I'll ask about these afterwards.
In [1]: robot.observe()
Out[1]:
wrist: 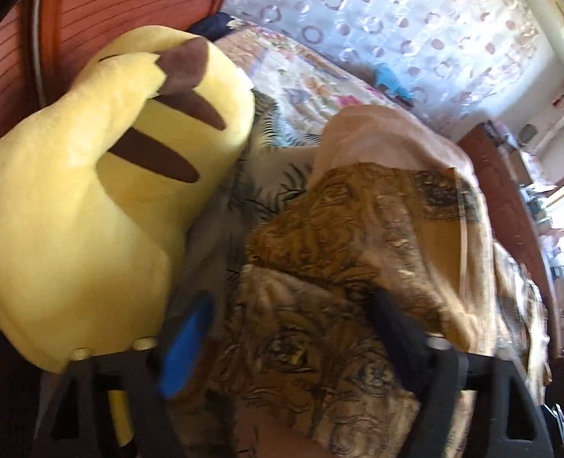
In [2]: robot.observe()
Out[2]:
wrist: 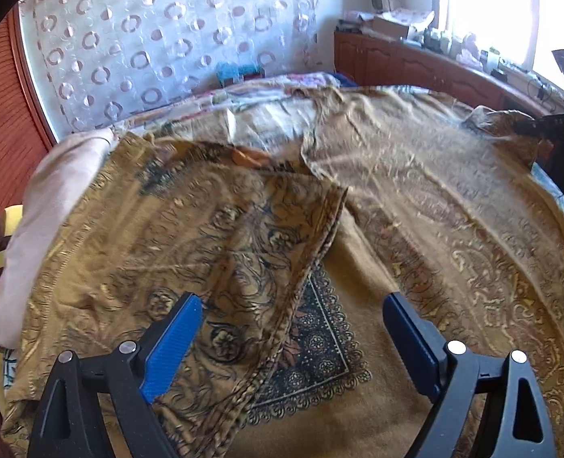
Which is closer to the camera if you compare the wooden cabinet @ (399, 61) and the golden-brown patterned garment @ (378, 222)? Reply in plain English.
For the wooden cabinet @ (399, 61) versus the golden-brown patterned garment @ (378, 222), closer to the camera is the golden-brown patterned garment.

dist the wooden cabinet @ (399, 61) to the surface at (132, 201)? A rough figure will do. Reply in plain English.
The wooden cabinet @ (399, 61) and the surface at (132, 201) sit about 1787 mm from each other.

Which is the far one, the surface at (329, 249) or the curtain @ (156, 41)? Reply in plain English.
Between the surface at (329, 249) and the curtain @ (156, 41), the more distant from the lens is the curtain @ (156, 41).

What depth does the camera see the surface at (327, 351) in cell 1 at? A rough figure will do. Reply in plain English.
The distance from the camera to the surface at (327, 351) in cell 1 is 101 mm.

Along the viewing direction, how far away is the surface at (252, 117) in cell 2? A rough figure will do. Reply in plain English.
The surface at (252, 117) in cell 2 lies at roughly 269 mm from the camera.

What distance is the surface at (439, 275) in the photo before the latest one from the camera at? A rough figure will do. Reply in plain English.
The surface at (439, 275) in the photo before the latest one is at a depth of 115 mm.

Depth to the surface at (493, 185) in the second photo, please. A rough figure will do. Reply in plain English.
From the lens, the surface at (493, 185) in the second photo is about 189 mm away.

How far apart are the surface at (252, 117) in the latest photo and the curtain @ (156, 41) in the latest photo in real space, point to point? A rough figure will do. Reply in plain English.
A straight line from the surface at (252, 117) in the latest photo to the curtain @ (156, 41) in the latest photo would be 1731 mm long.

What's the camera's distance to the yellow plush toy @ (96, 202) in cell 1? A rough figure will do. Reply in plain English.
The z-distance from the camera to the yellow plush toy @ (96, 202) in cell 1 is 102 mm.

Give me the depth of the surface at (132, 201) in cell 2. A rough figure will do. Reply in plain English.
Looking through the camera, the surface at (132, 201) in cell 2 is about 187 mm away.

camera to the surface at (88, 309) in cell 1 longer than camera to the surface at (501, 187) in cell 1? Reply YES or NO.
NO

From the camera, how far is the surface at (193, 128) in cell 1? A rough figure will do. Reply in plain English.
Looking through the camera, the surface at (193, 128) in cell 1 is about 186 mm away.

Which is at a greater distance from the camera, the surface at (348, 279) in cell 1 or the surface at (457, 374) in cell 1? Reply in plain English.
Comparing the surface at (457, 374) in cell 1 and the surface at (348, 279) in cell 1, the more distant object is the surface at (348, 279) in cell 1.

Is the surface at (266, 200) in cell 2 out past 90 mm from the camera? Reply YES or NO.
YES

